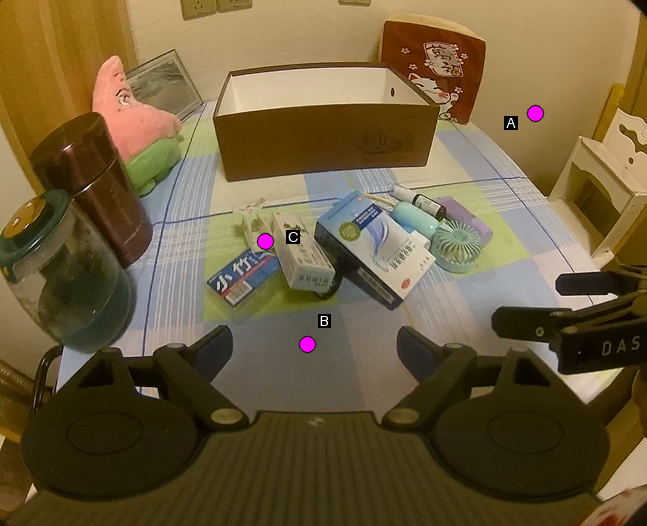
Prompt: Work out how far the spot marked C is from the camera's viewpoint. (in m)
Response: 0.338 meters, roughly.

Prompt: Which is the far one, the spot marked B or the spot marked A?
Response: The spot marked A is the more distant one.

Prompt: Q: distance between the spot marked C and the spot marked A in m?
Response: Looks like 1.230 meters.

